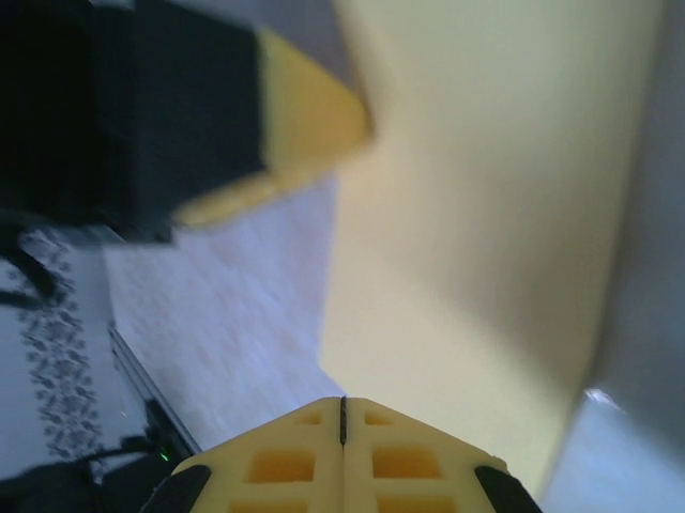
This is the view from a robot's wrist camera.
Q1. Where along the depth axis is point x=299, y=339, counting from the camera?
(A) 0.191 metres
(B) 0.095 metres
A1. A

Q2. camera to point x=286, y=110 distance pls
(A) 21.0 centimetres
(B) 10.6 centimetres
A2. B

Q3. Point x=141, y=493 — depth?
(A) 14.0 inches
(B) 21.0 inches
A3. A

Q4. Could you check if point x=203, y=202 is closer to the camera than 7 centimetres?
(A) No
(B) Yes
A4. A

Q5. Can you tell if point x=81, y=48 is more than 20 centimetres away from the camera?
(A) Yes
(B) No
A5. B

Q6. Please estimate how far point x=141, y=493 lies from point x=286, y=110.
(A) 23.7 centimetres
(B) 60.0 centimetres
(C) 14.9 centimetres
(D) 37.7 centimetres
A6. D

